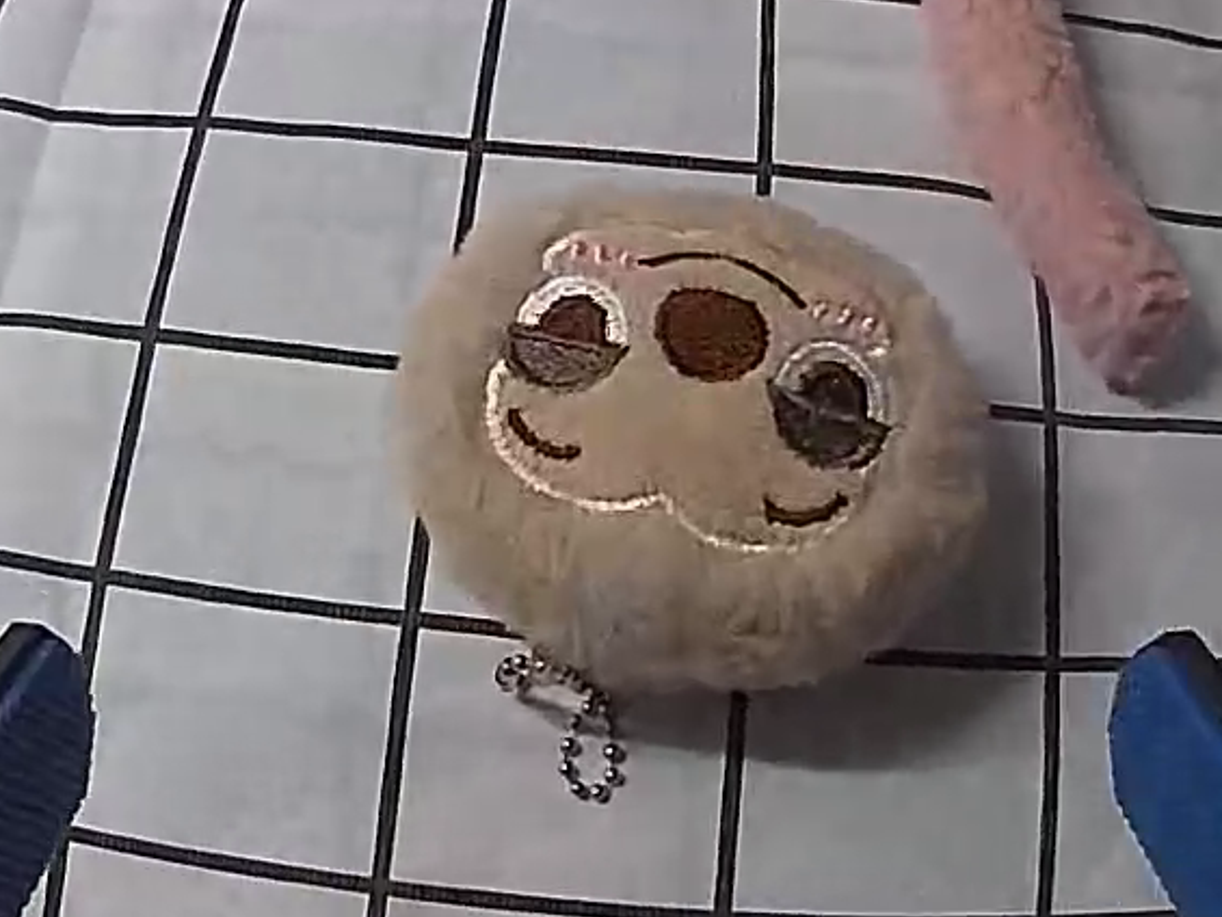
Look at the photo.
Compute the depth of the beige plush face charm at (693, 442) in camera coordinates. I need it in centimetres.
15.5cm.

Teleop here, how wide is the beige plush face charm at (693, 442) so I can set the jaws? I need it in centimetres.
7.2cm.

